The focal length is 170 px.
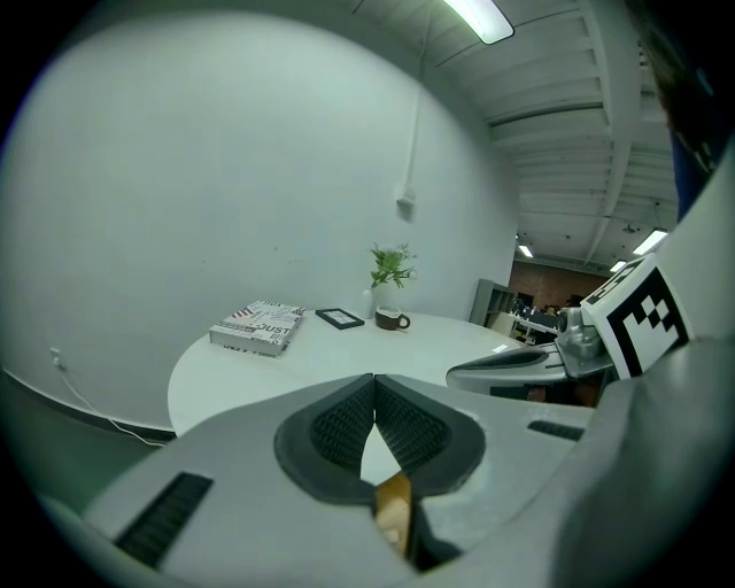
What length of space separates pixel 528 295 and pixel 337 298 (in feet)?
23.78

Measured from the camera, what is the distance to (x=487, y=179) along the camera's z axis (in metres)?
1.19

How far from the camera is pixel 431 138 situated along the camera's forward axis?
2.581 ft

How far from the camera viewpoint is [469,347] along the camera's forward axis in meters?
0.56

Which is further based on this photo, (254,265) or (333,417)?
(254,265)

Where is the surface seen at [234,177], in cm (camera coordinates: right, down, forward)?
(-44.9, -38.3, 42.7)

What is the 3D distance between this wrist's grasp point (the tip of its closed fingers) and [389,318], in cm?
48.9

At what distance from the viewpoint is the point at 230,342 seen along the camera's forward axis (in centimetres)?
30.5

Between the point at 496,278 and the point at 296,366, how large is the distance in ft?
6.69

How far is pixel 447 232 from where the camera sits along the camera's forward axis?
1012 millimetres

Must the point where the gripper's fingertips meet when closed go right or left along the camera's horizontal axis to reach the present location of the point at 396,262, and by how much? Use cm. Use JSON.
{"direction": "right", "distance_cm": 9.2}

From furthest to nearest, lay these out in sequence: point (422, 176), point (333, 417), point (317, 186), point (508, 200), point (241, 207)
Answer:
1. point (508, 200)
2. point (422, 176)
3. point (317, 186)
4. point (241, 207)
5. point (333, 417)

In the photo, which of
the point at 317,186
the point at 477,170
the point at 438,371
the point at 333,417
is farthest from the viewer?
the point at 477,170

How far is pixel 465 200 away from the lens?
1060 millimetres

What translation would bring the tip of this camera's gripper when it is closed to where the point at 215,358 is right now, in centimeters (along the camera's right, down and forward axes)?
(-31.0, 7.8, 15.0)

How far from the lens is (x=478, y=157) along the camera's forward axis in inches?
41.76

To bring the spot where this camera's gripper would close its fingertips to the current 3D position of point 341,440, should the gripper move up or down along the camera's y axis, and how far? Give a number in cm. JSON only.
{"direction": "down", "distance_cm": 1.7}

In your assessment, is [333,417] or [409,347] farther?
[409,347]

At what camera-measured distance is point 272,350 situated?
1.062ft

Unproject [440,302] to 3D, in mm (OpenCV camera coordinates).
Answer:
(479, 72, 1125)

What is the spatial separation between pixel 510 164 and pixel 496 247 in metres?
1.11

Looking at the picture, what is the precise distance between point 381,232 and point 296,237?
373 millimetres

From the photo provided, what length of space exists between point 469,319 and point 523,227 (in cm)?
400.8

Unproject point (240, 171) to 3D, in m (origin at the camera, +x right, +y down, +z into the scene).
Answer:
(-0.433, -0.405, 0.431)

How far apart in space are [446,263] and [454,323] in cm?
41.4

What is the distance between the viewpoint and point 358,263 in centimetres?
74.1

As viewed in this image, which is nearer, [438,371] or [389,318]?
[438,371]
